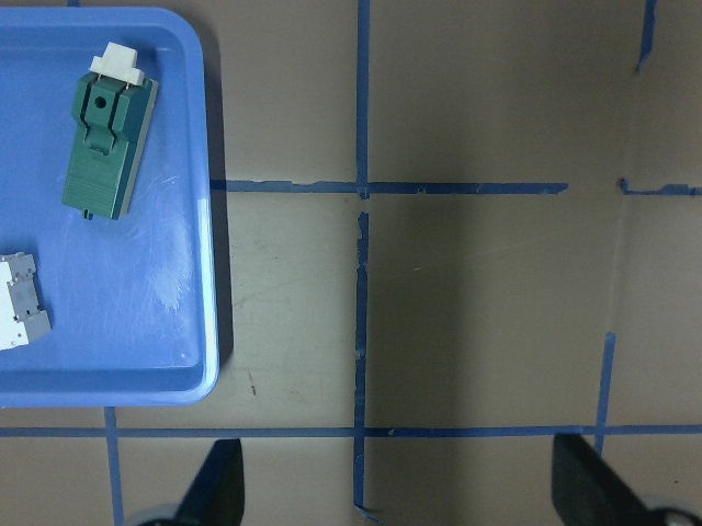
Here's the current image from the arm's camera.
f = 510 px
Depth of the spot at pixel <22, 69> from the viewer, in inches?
~16.7 inches.
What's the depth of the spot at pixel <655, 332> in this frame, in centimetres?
~49.1 centimetres.
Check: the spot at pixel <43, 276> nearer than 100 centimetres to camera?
Yes.
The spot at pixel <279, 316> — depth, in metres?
~0.476 metres.
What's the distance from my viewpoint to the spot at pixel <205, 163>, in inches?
~16.6 inches.
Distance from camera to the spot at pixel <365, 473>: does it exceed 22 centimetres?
Yes.
